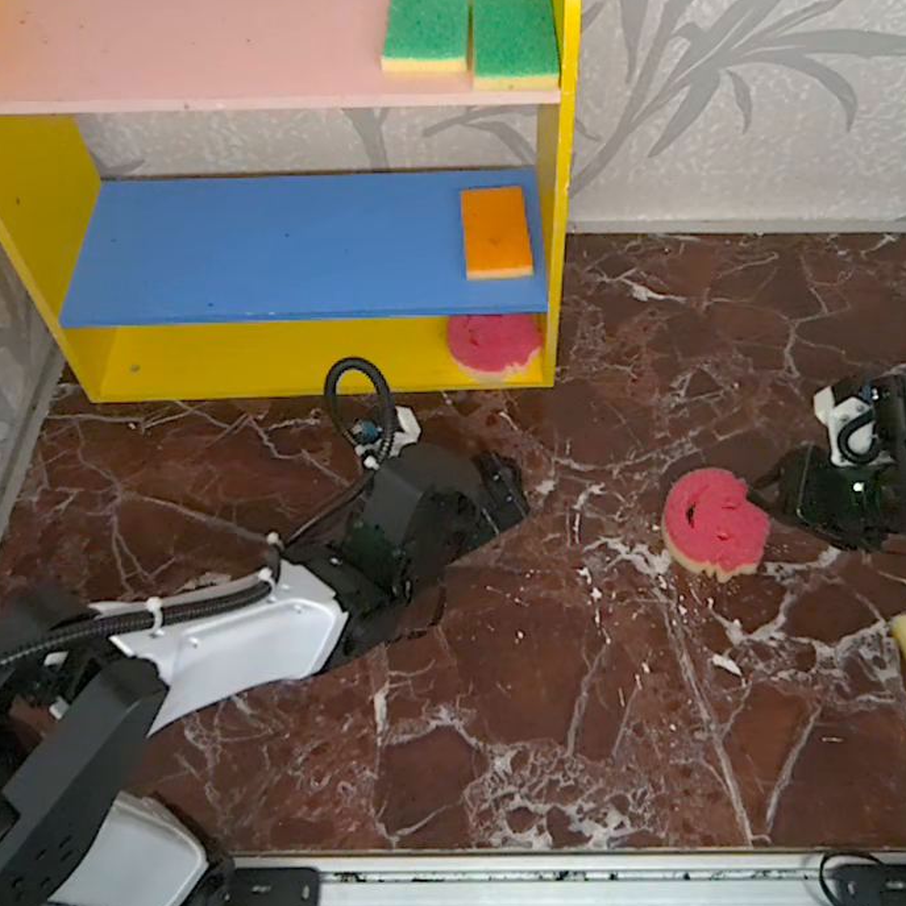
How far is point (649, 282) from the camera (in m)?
1.19
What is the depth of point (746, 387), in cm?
108.5
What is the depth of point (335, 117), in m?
1.15
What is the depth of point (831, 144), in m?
1.20
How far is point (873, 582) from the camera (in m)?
0.94
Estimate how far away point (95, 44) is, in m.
0.81
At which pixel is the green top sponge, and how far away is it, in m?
(426, 30), 0.790 m
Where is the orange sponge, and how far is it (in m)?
(495, 219), 1.031 m
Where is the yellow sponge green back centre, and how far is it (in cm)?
(515, 34), 78.7 cm
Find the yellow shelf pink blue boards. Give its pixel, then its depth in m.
(156, 289), 0.980 m
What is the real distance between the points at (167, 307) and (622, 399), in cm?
49.2
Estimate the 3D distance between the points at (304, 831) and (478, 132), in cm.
75.9
